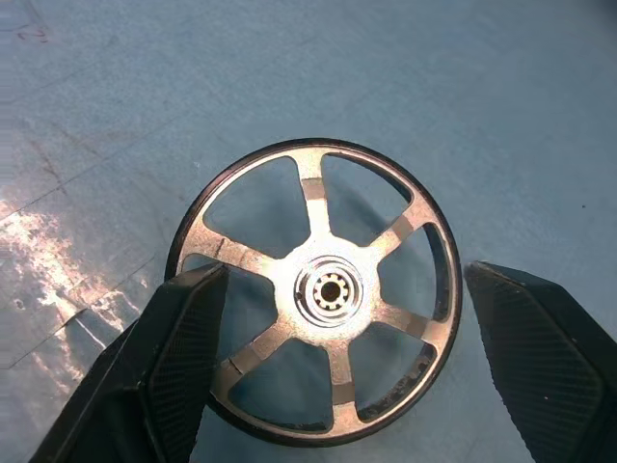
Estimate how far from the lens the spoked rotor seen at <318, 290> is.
Approx. 9.5 centimeters.
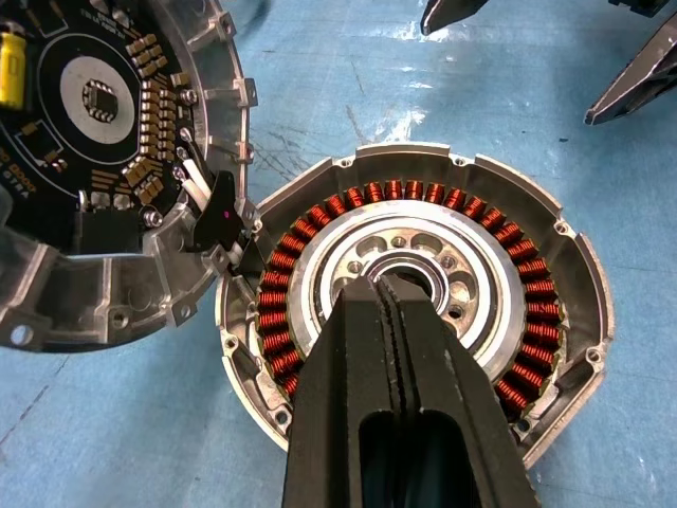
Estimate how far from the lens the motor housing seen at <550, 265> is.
Approx. 11.2 centimeters.
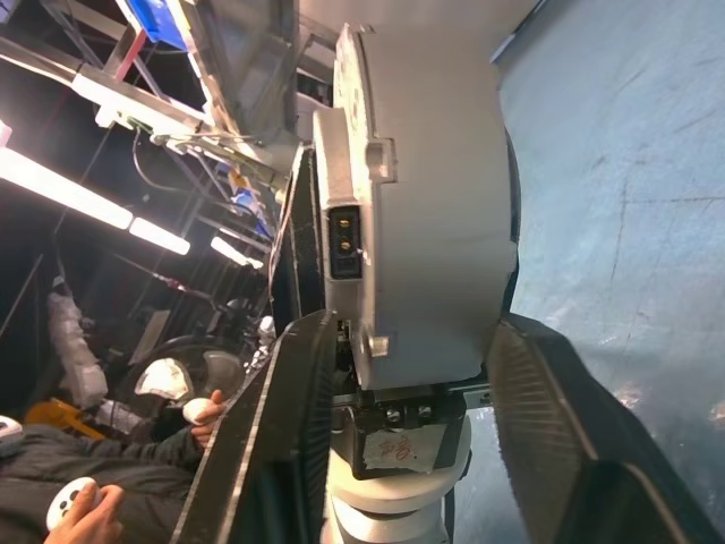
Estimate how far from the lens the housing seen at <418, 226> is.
Approx. 7.6 centimeters.
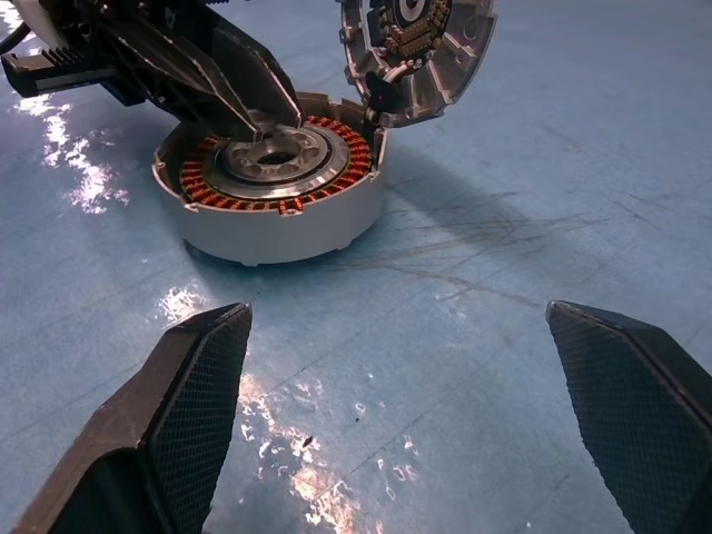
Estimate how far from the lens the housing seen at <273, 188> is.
Approx. 17.0 centimeters.
